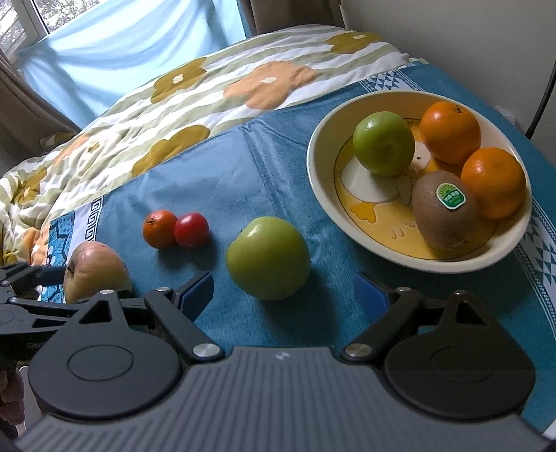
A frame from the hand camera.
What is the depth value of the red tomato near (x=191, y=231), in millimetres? 206
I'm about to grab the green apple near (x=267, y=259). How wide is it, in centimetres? 5.1
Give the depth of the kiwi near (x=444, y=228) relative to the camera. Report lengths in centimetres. 14.1
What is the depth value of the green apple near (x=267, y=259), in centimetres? 15.1
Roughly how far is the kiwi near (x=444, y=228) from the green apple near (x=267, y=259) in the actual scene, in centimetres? 11.4
